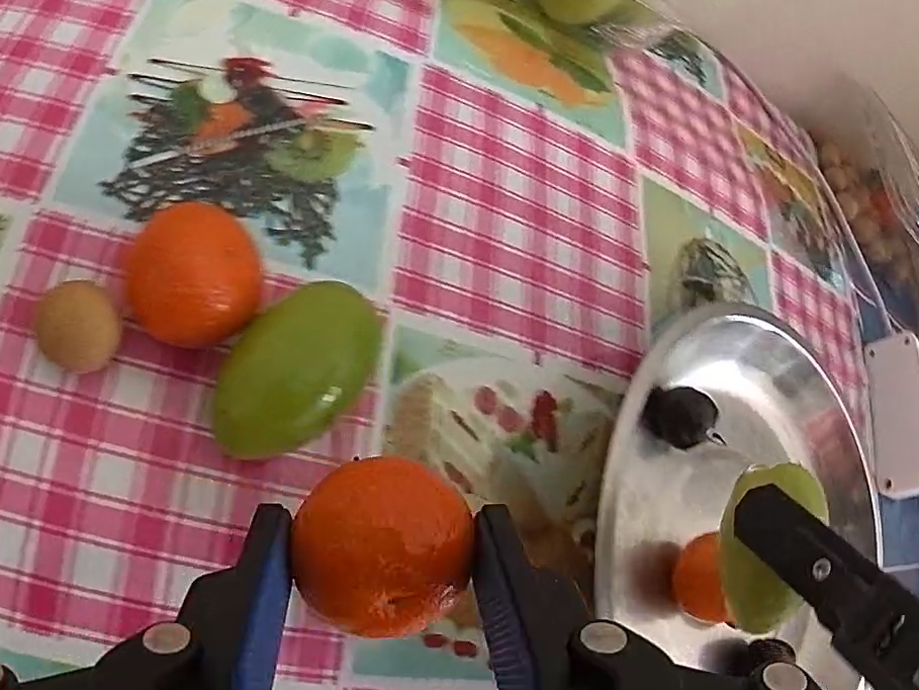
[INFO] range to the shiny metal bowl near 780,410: 276mm
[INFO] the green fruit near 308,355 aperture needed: 34mm
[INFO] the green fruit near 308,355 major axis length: 56mm
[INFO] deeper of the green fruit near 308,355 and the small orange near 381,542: The green fruit
